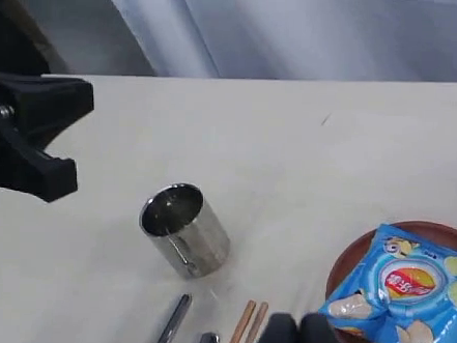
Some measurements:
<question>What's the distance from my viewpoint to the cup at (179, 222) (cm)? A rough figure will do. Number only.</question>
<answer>54</answer>
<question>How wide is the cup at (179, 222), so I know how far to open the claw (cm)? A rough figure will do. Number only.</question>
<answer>6</answer>
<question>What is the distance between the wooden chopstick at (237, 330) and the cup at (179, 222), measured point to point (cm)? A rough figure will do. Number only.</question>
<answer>13</answer>
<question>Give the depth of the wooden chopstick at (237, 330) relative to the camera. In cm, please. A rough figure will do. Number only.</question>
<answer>49</answer>
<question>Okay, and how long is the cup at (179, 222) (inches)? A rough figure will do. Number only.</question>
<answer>4</answer>
